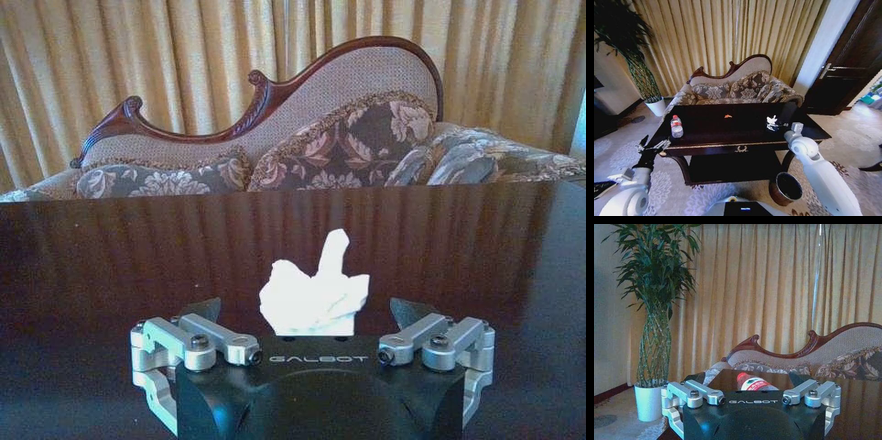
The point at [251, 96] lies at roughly 6.7 ft from the camera.
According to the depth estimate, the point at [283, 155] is 4.5 ft from the camera.
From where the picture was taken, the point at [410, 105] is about 4.3 ft away.
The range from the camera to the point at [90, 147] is 5.3 ft.
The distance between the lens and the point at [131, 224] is 1.4 ft.
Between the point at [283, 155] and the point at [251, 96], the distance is 2.7 ft.
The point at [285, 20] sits 6.2 ft from the camera.
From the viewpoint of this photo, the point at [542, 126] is 6.9 ft away.
